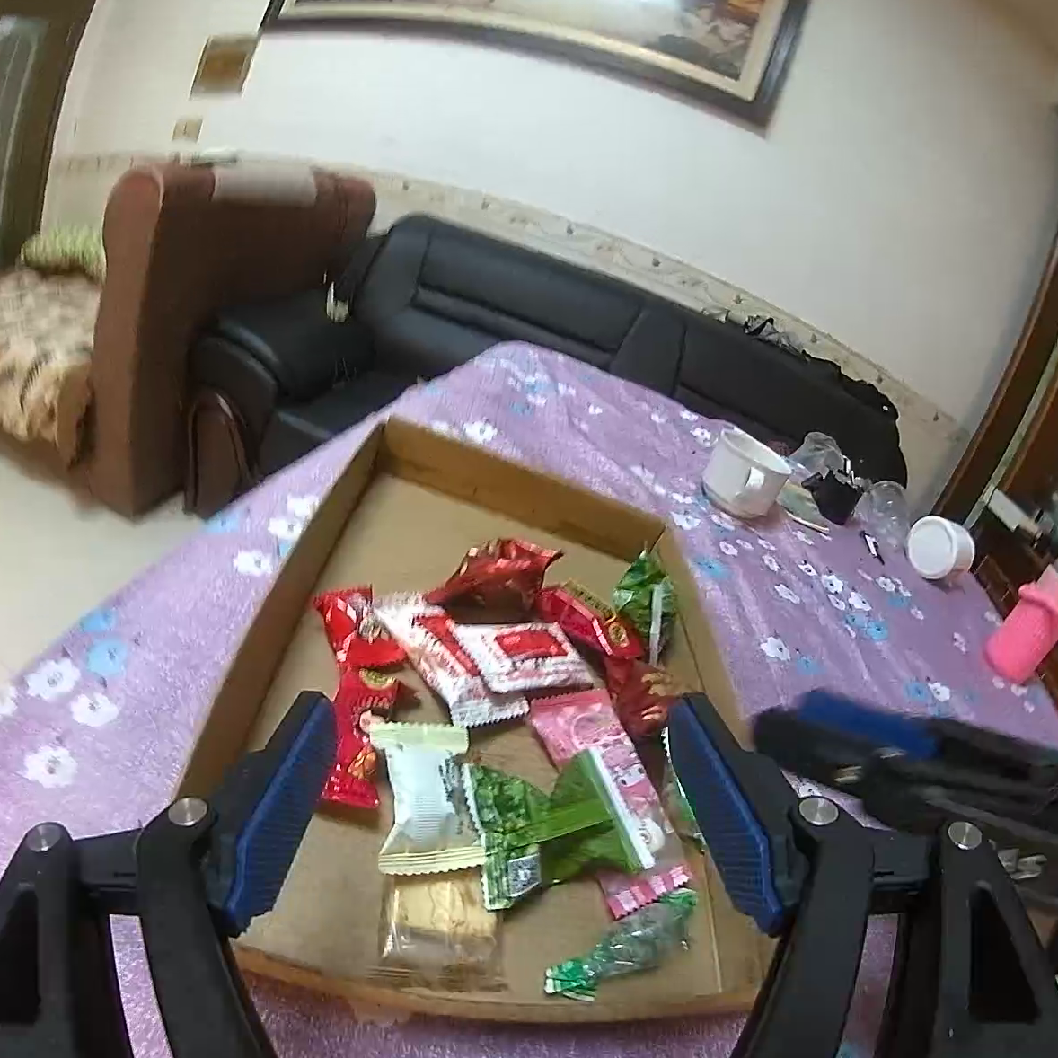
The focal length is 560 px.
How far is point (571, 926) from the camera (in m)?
0.160
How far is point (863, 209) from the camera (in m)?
1.272
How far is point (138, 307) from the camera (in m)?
0.913
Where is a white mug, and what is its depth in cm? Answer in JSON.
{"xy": [745, 473], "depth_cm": 47.9}
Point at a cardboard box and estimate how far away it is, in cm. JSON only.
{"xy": [417, 498], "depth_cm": 33.6}
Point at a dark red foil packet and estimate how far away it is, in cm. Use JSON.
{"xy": [501, 574], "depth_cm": 25.6}
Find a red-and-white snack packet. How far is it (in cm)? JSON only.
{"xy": [421, 627], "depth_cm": 22.8}
